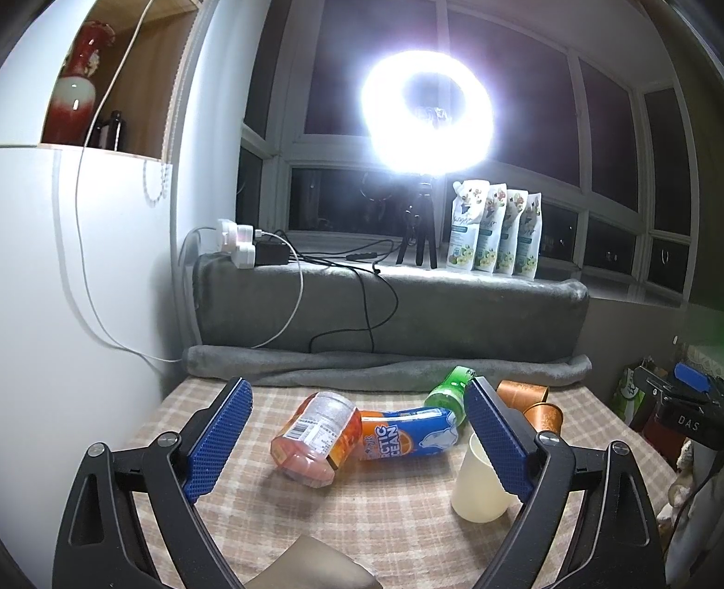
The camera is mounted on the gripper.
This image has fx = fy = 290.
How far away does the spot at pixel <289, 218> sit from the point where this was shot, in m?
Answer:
Looks like 1.206 m.
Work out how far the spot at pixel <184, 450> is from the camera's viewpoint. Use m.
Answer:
Roughly 0.062 m from the viewpoint.
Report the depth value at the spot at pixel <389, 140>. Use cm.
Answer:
It's roughly 49.0 cm from the lens.
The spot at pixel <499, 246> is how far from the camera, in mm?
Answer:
About 656 mm.
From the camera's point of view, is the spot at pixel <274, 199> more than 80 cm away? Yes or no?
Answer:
yes
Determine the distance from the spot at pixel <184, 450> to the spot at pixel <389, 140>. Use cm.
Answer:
55.7 cm or so.
